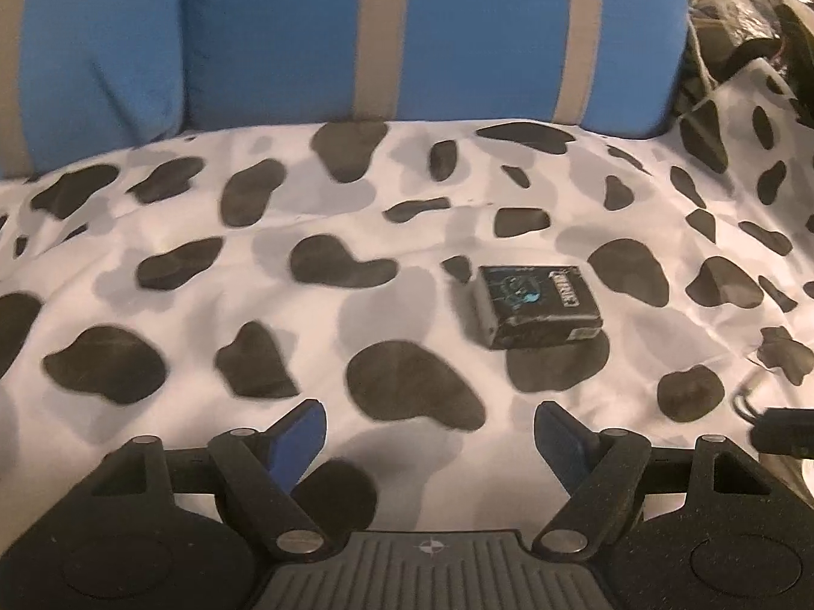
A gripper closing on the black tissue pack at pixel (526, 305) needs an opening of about 5.0 cm.
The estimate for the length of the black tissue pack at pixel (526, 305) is 7.4 cm.
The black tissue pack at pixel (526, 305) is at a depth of 25.4 cm.
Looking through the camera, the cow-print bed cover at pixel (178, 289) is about 25.0 cm away.
